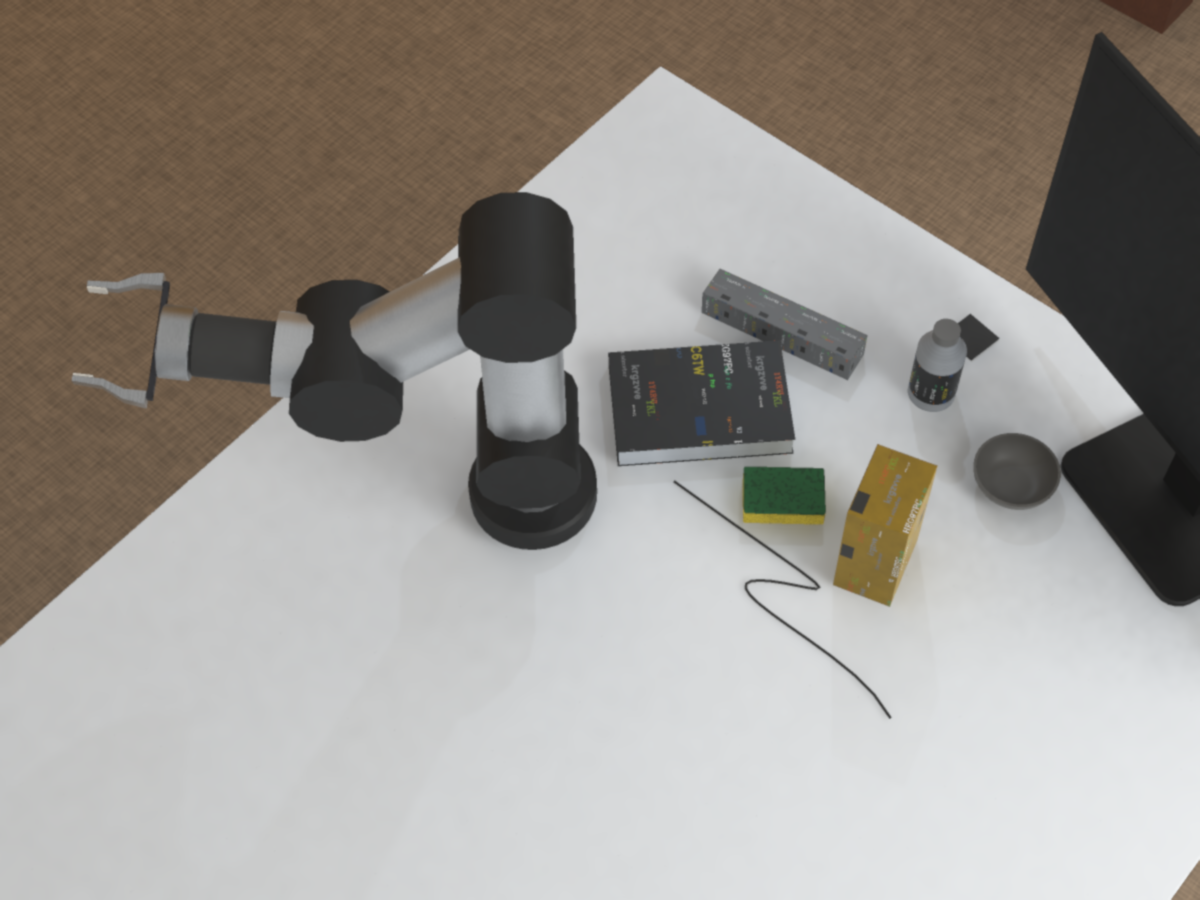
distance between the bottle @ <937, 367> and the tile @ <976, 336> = 0.15 metres
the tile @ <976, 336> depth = 2.13 metres
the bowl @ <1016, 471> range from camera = 2.03 metres
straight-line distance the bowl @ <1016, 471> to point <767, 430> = 0.28 metres
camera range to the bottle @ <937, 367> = 2.00 metres
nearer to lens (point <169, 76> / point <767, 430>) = Point <767, 430>
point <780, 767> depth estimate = 1.85 metres
